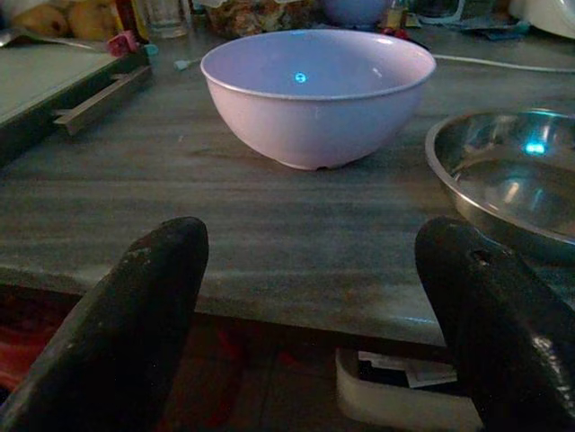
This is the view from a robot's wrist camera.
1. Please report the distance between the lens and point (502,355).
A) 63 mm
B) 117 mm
A) 63 mm
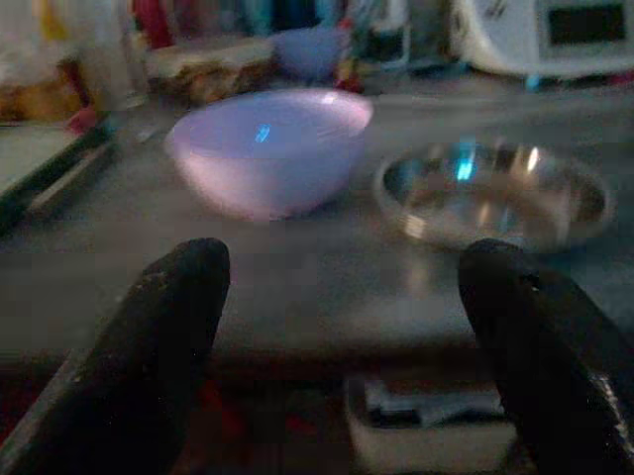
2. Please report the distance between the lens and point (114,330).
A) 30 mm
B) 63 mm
B) 63 mm
